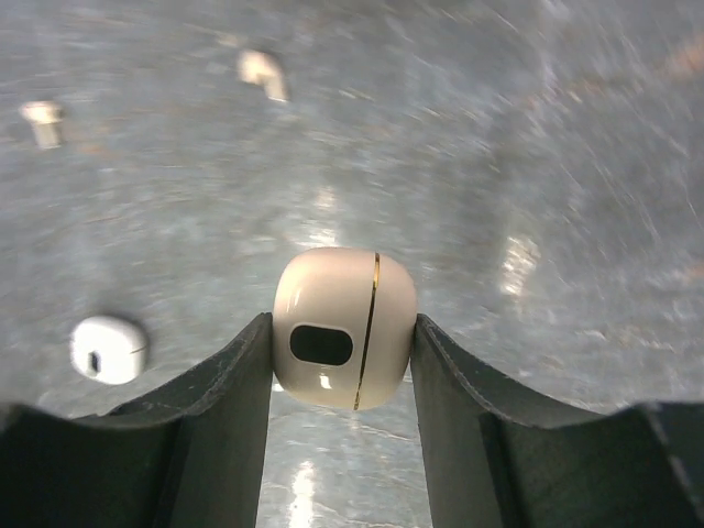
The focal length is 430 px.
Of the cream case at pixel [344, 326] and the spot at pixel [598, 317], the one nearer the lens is the cream case at pixel [344, 326].
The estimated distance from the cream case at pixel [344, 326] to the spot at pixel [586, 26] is 20cm.
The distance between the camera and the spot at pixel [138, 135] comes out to 29cm.
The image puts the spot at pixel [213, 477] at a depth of 8cm.
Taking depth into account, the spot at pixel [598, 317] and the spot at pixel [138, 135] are 31cm apart.
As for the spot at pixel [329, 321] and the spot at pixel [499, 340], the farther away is the spot at pixel [499, 340].
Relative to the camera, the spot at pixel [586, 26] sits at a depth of 21cm.
